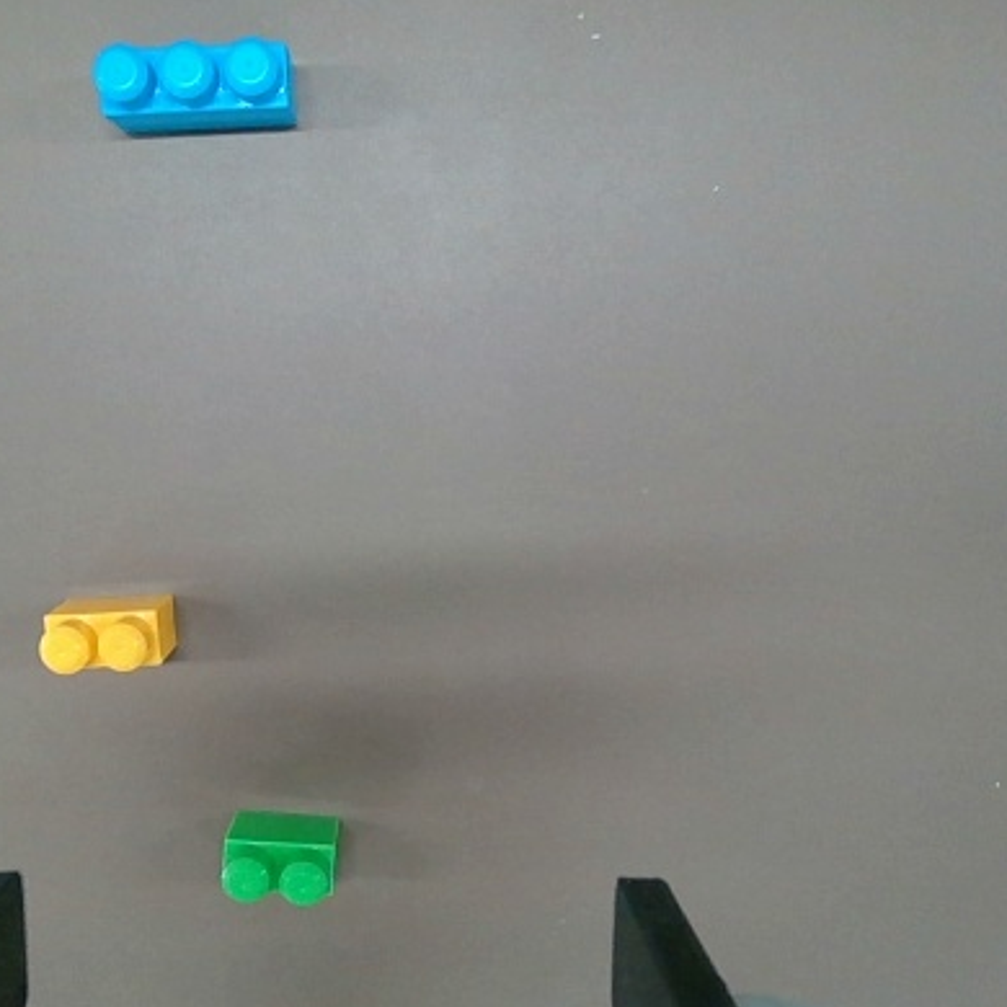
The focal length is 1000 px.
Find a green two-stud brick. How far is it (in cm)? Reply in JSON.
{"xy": [285, 853], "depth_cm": 56.3}
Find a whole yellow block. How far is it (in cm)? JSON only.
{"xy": [117, 633], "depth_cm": 52.7}
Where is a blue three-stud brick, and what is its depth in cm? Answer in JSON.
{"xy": [187, 86], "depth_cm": 48.9}
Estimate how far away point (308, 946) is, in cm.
61.0
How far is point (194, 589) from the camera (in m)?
0.575
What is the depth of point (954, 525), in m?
0.560
